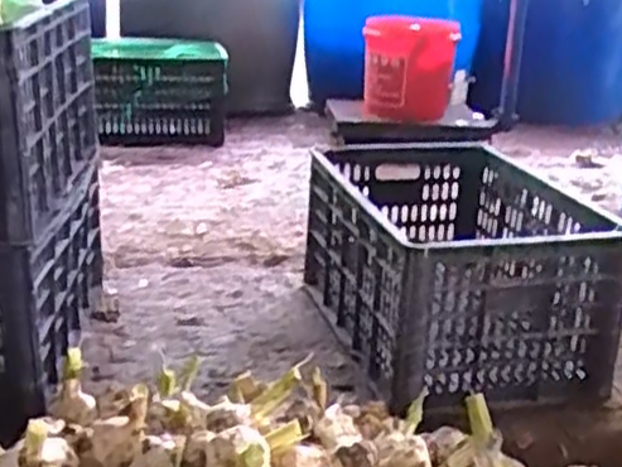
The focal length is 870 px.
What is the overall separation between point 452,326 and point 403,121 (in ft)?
5.681

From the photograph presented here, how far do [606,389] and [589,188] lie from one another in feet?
4.325

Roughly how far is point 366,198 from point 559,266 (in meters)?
0.483

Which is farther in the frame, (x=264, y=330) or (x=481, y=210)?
(x=481, y=210)

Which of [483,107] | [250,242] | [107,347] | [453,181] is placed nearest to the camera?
[107,347]

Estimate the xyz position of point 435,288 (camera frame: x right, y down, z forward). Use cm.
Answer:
(14.6, 6.4, 102.3)

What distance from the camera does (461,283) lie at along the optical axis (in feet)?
3.375

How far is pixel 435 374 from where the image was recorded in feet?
3.512

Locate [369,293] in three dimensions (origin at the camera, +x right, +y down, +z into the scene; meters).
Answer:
(0.081, 0.083, 1.212)

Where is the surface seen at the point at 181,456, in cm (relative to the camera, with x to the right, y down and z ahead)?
(-9.6, 16.5, 64.1)

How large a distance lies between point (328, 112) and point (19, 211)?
2.057m

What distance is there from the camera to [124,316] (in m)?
1.321

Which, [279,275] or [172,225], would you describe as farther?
[172,225]

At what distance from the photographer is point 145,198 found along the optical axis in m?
2.038

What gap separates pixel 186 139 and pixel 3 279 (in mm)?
1884

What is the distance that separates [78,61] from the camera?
1.331 meters

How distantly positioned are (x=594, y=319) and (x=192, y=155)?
1.857 m

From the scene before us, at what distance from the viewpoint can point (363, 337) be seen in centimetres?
121.5

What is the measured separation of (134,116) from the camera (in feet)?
8.804

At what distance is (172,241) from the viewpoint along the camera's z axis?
1.720 m

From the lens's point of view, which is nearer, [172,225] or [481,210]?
[481,210]

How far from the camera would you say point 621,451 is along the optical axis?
42.19 inches

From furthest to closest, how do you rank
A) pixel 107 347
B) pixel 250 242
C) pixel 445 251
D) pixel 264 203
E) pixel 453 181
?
1. pixel 264 203
2. pixel 250 242
3. pixel 453 181
4. pixel 107 347
5. pixel 445 251
